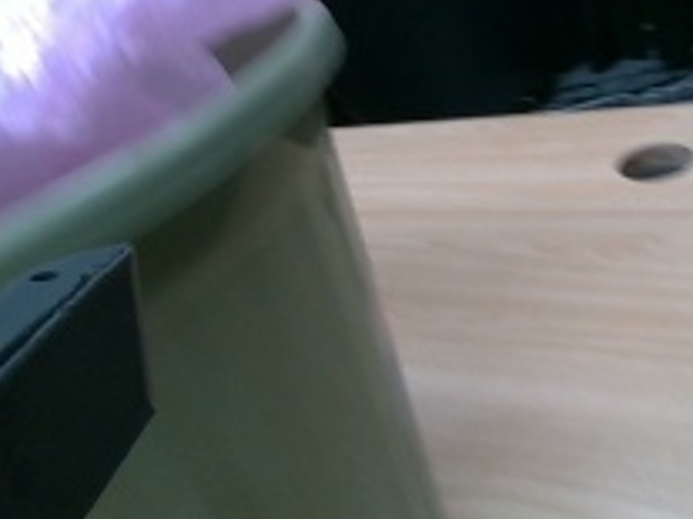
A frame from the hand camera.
Work out how far the bin at (249, 309) is from the camera's viewpoint. (Unit: millimeters)

169

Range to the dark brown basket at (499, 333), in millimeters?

not found

